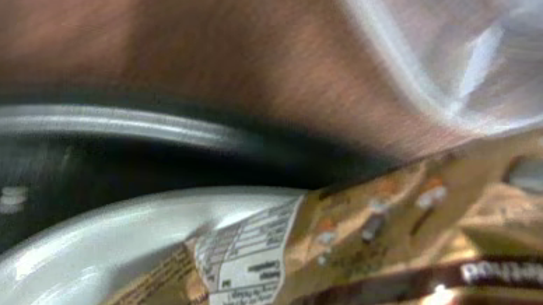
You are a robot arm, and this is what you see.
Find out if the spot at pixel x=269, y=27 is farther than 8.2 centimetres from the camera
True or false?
True.
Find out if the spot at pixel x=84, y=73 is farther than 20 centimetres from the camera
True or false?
False.
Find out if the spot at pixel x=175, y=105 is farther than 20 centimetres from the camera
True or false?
False.
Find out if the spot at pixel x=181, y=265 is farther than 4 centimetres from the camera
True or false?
True.
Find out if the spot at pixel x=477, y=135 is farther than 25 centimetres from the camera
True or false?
False.
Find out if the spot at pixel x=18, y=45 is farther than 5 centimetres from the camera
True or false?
True.
